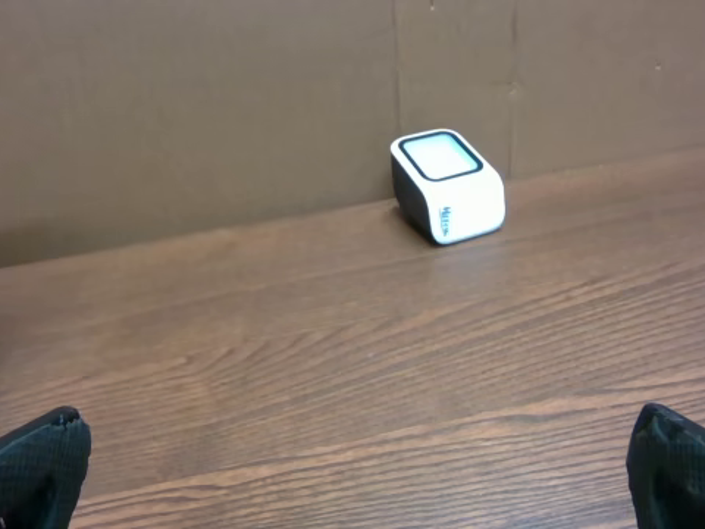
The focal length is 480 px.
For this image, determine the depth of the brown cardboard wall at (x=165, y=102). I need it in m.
0.551 m.
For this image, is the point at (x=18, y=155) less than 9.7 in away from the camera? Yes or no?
No.
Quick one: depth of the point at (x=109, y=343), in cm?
42.2 cm.
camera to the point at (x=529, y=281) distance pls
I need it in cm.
43.4 cm.
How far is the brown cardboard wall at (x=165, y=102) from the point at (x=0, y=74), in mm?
176 mm.
